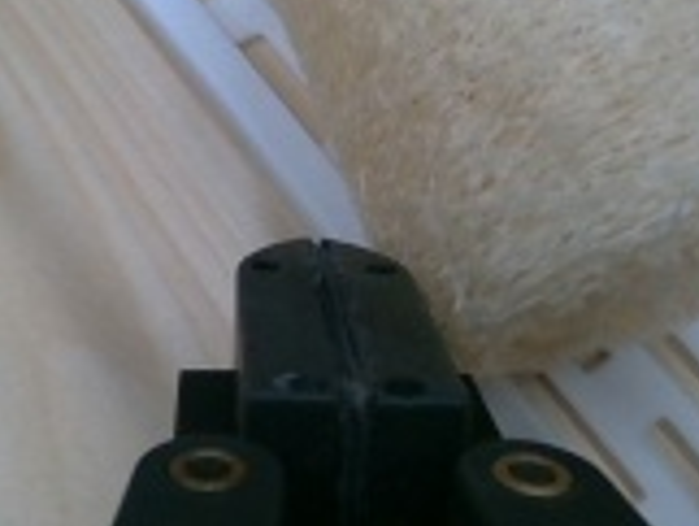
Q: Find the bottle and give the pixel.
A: bottle not visible
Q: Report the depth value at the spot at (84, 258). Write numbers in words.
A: five inches
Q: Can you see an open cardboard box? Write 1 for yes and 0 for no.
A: 0
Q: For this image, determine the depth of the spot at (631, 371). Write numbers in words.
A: five inches
